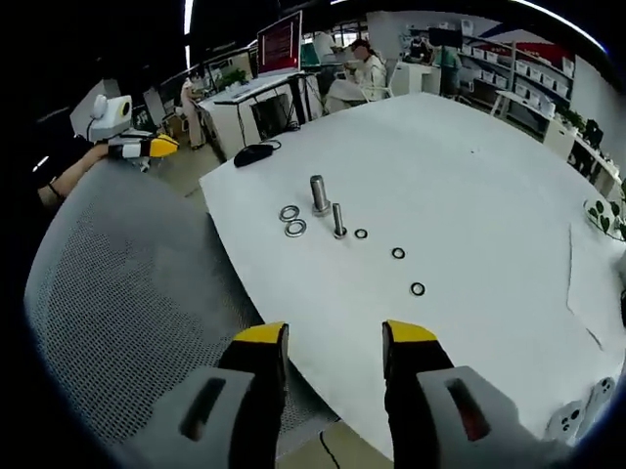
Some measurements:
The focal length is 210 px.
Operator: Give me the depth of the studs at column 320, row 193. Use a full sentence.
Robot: The studs at column 320, row 193 are at a depth of 0.302m.
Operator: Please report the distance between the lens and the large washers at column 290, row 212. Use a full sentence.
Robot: The large washers at column 290, row 212 are at a depth of 0.349m.
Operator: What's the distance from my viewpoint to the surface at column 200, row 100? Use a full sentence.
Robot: The camera is separated from the surface at column 200, row 100 by 2.814m.
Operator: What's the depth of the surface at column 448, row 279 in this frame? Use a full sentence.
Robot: The surface at column 448, row 279 appears at a camera distance of 0.230m.
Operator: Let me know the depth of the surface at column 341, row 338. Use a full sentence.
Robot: From the lens, the surface at column 341, row 338 is about 0.208m away.
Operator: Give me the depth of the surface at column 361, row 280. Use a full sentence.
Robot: The surface at column 361, row 280 is at a depth of 0.251m.
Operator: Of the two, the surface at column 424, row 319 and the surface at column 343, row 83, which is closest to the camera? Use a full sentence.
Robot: Of the two, the surface at column 424, row 319 and the surface at column 343, row 83, the one nearest the camera is the surface at column 424, row 319.
